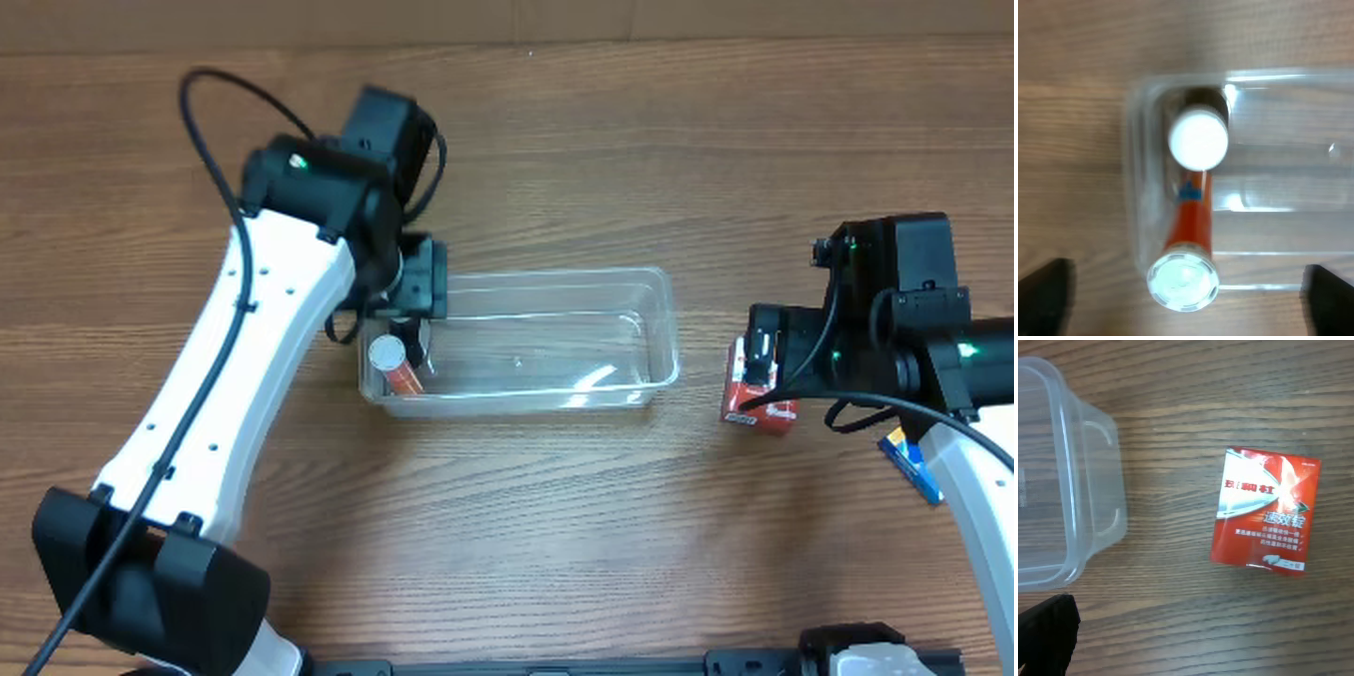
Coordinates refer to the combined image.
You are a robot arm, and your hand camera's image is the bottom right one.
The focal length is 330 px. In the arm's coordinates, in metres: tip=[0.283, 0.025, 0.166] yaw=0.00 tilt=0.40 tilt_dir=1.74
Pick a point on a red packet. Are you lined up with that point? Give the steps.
Red packet: pixel (1266, 511)
Going straight down, the gripper lands at: (1242, 535)
Gap right in the picture: about 0.018 m
Gap up in the picture: about 0.018 m
Picture right, in the arm's axes = (cos(yaw), sin(yaw)) = (cos(0.00), sin(0.00)) = (1.000, 0.000)
Picture up, in the arm's axes = (-sin(yaw), cos(yaw)) = (0.000, 1.000)
Move = gap right * picture right + gap up * picture up = 0.018 * (1.000, 0.000) + 0.018 * (0.000, 1.000) = (0.018, 0.018) m
Target = tip + move = (0.283, 0.025) + (0.018, 0.018) = (0.301, 0.043) m
Length of the move = sqrt(0.018^2 + 0.018^2) = 0.025 m
Lined up (within 0.02 m)? 0.025 >= 0.02, so no
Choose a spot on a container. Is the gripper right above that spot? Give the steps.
Container: pixel (1094, 516)
Going straight down, the gripper lands at: (1242, 535)
Gap right in the picture: about -0.097 m
Gap up in the picture: about 0.015 m
Picture right, in the arm's axes = (cos(yaw), sin(yaw)) = (cos(0.00), sin(0.00)) = (1.000, 0.000)
Picture up, in the arm's axes = (-sin(yaw), cos(yaw)) = (0.000, 1.000)
Move = gap right * picture right + gap up * picture up = -0.097 * (1.000, 0.000) + 0.015 * (0.000, 1.000) = (-0.097, 0.015) m
Target = tip + move = (0.283, 0.025) + (-0.097, 0.015) = (0.186, 0.040) m
Length of the move = sqrt((-0.097)^2 + 0.015^2) = 0.098 m
Lined up (within 0.02 m)? 0.098 >= 0.02, so no
